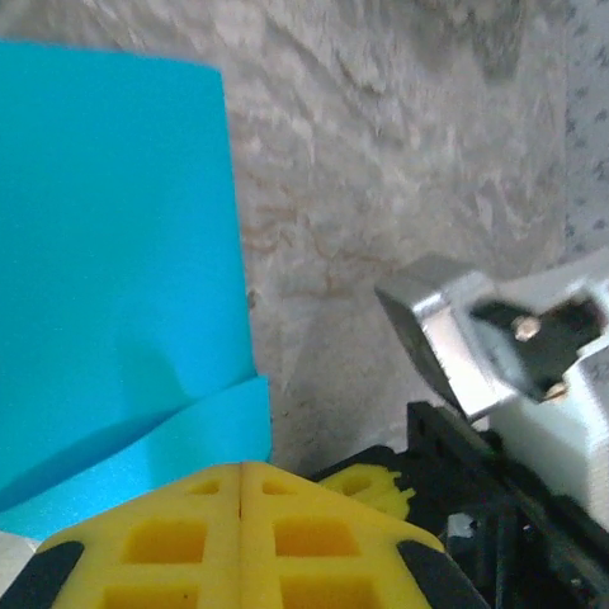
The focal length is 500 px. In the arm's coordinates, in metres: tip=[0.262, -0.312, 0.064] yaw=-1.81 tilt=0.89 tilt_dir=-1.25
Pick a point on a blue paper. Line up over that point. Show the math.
Blue paper: pixel (48, 184)
Where the gripper would land: (102, 441)
Offset right in the image ~ -0.015 m
Offset up in the image ~ 0.062 m
Image right, in the arm's axes = (cos(yaw), sin(yaw)) = (cos(-1.81), sin(-1.81)) = (-0.237, -0.972)
Image up, in the arm's axes = (-sin(yaw), cos(yaw)) = (0.972, -0.237)
Move = offset right * image right + offset up * image up = -0.015 * (-0.237, -0.972) + 0.062 * (0.972, -0.237) = (0.064, 0.000) m
Goal = tip + move = (0.262, -0.312) + (0.064, 0.000) = (0.326, -0.312) m
Distance to move = sqrt(0.064**2 + 0.000**2) = 0.064 m
Lined up before moving (within 0.02 m)? 0.064 >= 0.02, so no
